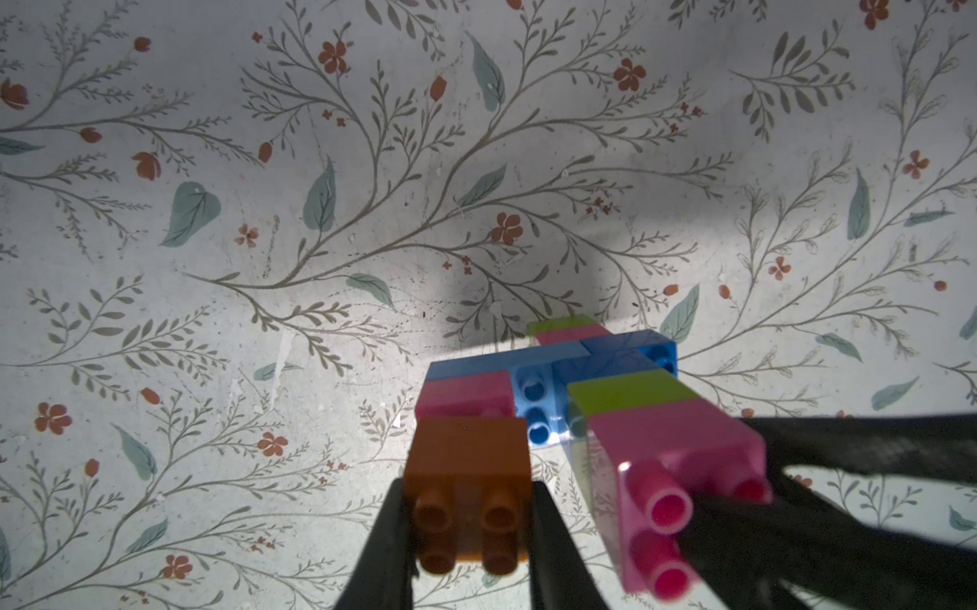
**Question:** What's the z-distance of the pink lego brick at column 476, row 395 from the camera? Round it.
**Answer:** 4 inches.

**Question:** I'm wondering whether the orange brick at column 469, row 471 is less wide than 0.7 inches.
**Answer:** no

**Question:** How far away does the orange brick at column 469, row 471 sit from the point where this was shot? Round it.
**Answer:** Maybe 3 inches.

